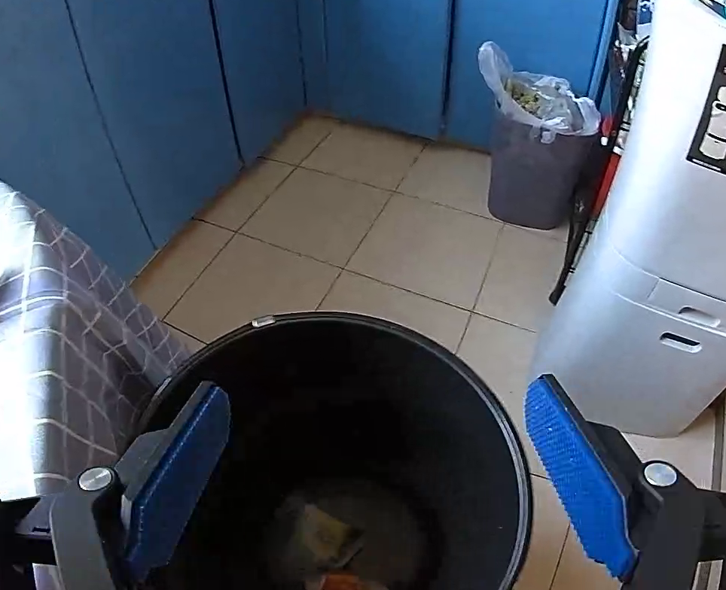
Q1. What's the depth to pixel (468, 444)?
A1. 0.288 metres.

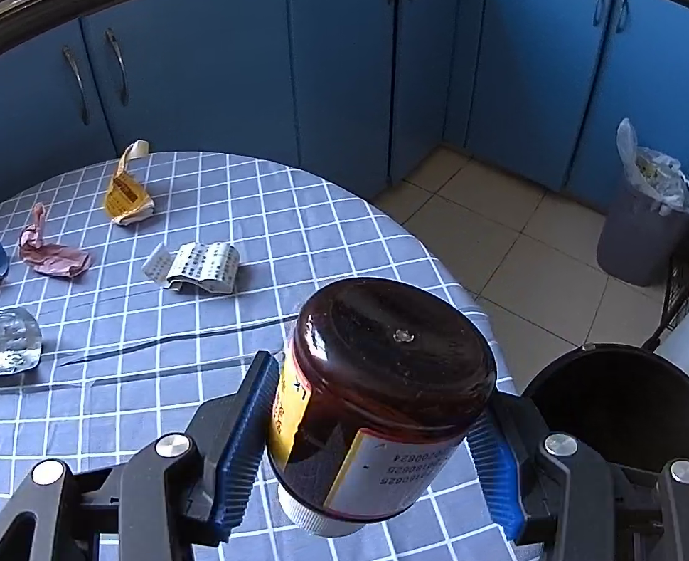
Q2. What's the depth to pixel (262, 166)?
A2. 0.389 metres.

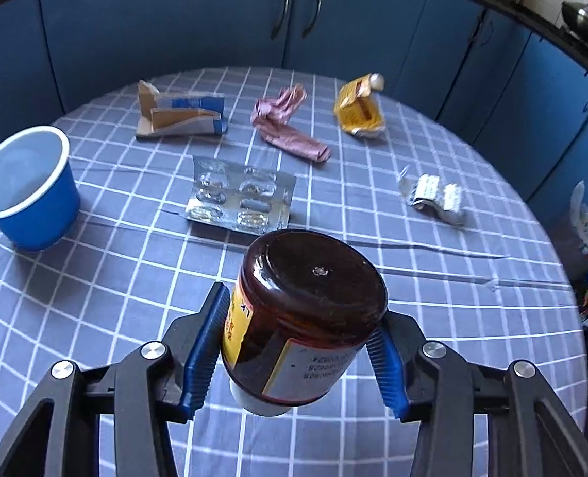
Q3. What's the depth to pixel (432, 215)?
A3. 0.257 metres.

